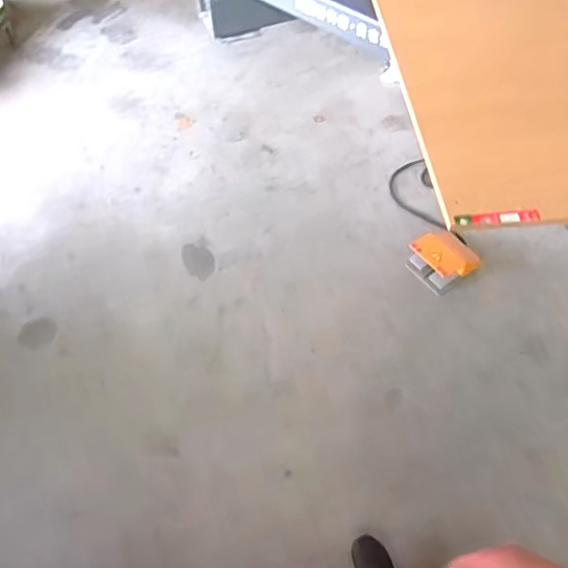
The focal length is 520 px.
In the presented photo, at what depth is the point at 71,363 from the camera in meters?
1.66

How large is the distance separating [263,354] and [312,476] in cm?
39.7

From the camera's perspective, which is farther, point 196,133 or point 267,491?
point 196,133

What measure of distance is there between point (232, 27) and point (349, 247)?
2.796 ft

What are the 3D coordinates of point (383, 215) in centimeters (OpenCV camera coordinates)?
(39.5, -27.2, 207.0)

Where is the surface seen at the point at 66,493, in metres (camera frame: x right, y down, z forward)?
(-0.626, 0.604, 1.503)

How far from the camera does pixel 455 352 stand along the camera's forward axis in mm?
1675

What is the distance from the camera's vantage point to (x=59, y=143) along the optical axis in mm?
2234

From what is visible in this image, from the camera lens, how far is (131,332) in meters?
1.70

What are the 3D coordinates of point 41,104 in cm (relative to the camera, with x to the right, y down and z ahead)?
(-108.7, -80.5, 234.0)

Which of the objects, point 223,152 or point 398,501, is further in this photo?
point 223,152

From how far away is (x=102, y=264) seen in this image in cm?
188.7

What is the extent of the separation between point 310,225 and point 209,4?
81.2 centimetres

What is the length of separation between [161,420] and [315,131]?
1325 millimetres

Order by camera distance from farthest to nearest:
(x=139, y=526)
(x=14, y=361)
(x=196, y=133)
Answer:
(x=196, y=133) > (x=14, y=361) > (x=139, y=526)

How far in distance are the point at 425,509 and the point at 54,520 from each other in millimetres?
1057

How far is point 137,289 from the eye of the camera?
181.6 cm

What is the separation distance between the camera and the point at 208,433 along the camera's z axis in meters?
1.57

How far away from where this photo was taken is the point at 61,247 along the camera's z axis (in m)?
1.91

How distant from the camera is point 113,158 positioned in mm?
2158

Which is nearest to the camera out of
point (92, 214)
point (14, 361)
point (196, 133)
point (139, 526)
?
point (139, 526)

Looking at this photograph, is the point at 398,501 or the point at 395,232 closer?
the point at 398,501

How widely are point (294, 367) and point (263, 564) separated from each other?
561 millimetres
